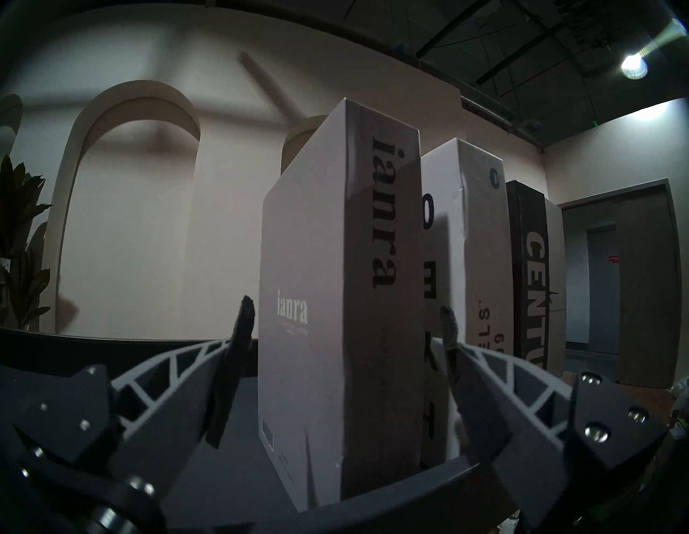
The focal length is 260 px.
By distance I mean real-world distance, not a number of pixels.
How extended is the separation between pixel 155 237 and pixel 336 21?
7.082 ft

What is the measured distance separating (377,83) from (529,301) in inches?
91.50

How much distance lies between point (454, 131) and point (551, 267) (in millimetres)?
1804

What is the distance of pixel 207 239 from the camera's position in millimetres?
1394

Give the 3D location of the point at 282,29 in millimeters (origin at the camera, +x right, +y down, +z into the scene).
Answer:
(-437, -1780, 1672)

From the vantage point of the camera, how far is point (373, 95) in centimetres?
192.1

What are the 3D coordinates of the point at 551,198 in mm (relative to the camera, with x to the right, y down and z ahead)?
(2775, -921, 3091)

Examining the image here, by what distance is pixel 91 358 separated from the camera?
29.2 centimetres

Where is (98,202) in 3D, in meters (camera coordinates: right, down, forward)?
(-1.446, -0.397, 1.329)

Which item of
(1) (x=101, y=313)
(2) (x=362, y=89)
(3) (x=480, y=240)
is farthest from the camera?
(2) (x=362, y=89)

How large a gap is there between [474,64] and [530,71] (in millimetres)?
1473

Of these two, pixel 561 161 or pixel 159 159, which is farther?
pixel 561 161

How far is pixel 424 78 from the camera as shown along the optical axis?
216.9 cm

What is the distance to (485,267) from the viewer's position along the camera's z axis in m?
0.14

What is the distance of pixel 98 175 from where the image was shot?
1330 millimetres

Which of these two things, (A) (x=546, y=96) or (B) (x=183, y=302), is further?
(A) (x=546, y=96)

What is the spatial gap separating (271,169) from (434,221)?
5.254ft

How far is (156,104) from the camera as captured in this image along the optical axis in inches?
58.40

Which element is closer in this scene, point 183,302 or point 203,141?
point 183,302

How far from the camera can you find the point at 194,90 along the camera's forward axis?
141.3 centimetres

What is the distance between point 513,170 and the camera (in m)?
2.86

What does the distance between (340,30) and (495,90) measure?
8.504ft

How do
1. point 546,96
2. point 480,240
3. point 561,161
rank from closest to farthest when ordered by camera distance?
point 480,240 < point 561,161 < point 546,96
